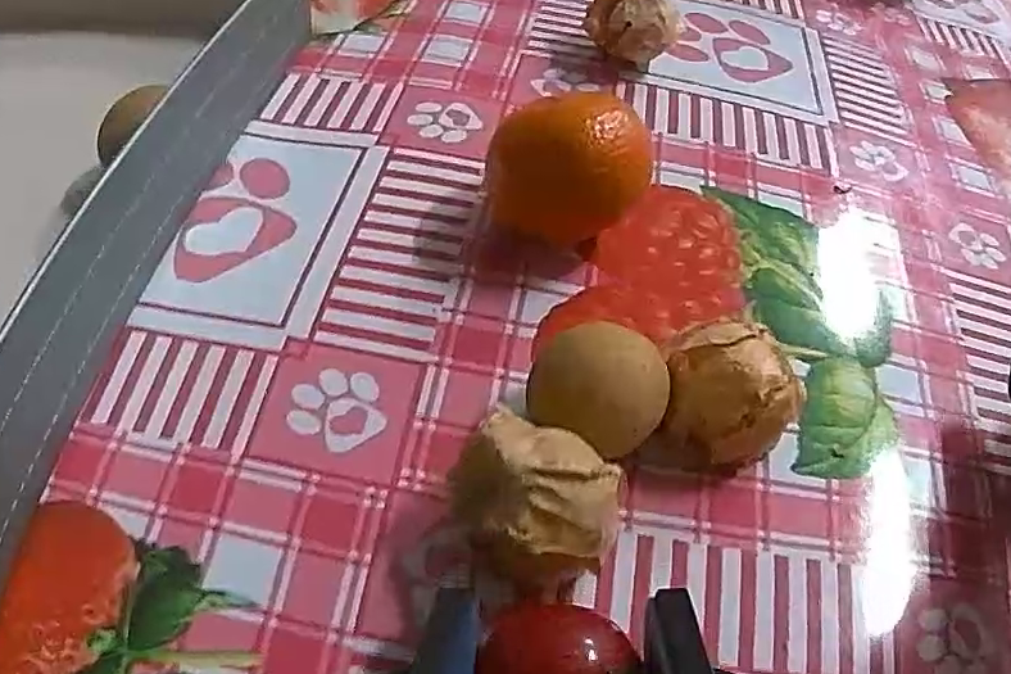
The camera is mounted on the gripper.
**Question:** How far should the jaws open to grab the orange at (572, 159)? Roughly is fine. Answer in a sentence.
**Answer:** The orange at (572, 159) has a width of 36 mm.

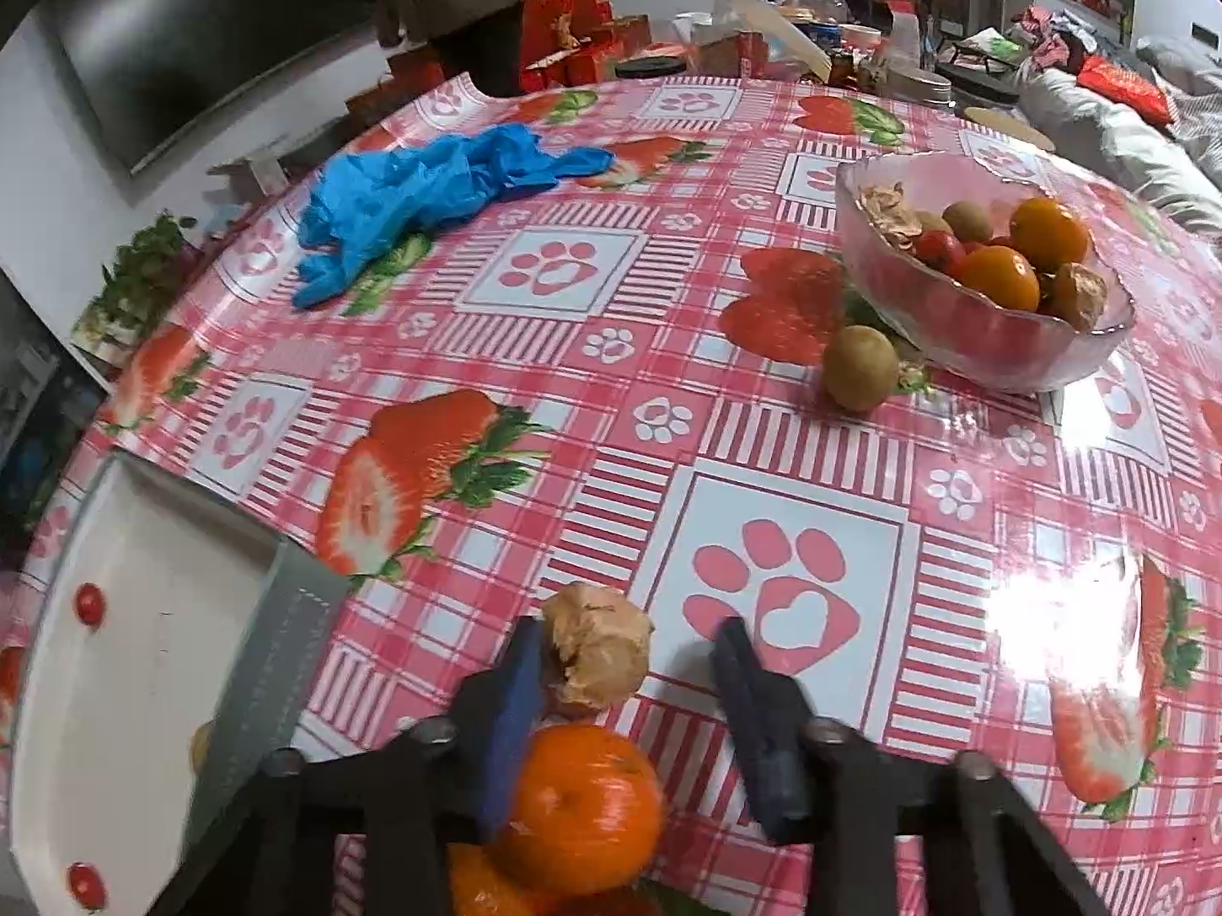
**Question:** How far should the jaws open to grab the walnut at (596, 629)? Roughly is fine. Answer in a sentence.
**Answer:** The walnut at (596, 629) has a width of 22 mm.

